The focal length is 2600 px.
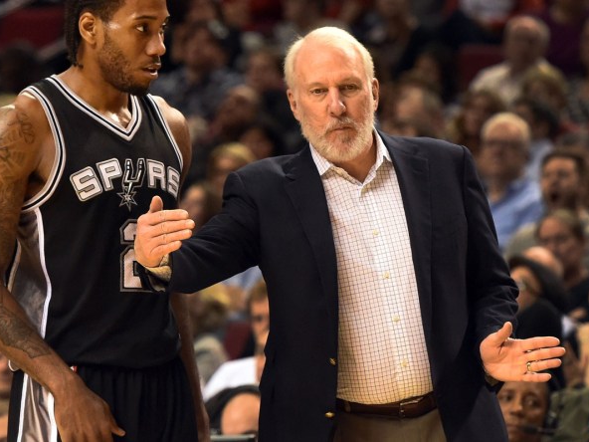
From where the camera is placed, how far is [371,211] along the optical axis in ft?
21.6

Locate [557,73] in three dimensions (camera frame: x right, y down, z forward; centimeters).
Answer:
(178, -100, 1758)

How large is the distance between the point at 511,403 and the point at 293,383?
13.8 feet

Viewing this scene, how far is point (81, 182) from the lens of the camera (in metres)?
6.52

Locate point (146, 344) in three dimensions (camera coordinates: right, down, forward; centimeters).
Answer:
(-38, 32, 665)

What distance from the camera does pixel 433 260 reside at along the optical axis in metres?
6.48

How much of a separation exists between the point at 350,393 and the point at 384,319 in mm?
209

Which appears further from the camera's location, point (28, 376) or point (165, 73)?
point (165, 73)

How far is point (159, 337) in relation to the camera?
672cm

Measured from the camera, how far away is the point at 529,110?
16185 millimetres

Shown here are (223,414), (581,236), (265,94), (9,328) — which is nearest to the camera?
(9,328)

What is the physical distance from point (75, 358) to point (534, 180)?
9315 millimetres

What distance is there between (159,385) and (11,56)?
13.1 metres

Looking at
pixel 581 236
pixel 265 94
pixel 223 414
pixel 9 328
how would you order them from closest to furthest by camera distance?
pixel 9 328, pixel 223 414, pixel 581 236, pixel 265 94

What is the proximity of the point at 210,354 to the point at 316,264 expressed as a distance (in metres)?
6.79

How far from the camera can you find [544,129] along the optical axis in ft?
53.3

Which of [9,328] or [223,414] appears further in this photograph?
[223,414]

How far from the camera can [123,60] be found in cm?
664

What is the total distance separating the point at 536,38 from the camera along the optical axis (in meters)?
17.6

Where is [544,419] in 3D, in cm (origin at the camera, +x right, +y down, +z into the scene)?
(102, 81, 1058)

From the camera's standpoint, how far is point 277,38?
67.4 feet

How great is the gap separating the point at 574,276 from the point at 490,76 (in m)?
4.54
